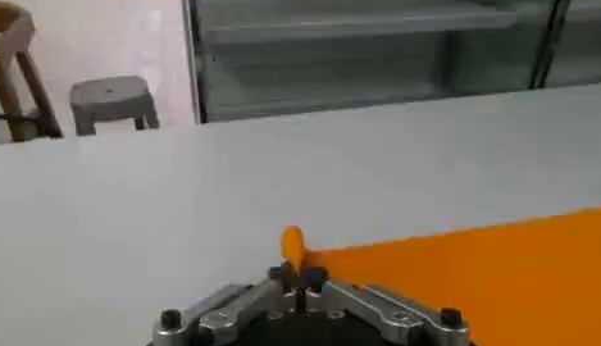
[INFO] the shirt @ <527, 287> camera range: 0.236 metres
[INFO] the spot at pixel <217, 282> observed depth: 0.231 metres
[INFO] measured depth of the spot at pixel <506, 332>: 0.209 metres
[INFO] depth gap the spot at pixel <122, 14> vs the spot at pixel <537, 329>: 1.255 metres
